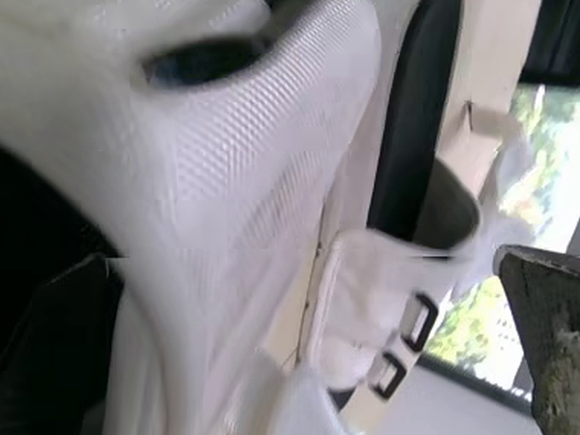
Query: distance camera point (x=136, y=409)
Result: approx. 7.5 cm
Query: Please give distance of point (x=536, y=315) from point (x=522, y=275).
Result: approx. 0.7 cm
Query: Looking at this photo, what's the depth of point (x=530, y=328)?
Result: approx. 9.5 cm
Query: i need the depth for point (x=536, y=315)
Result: approx. 9.3 cm
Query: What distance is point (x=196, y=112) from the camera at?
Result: approx. 6.2 cm
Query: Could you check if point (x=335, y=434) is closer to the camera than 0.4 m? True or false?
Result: true
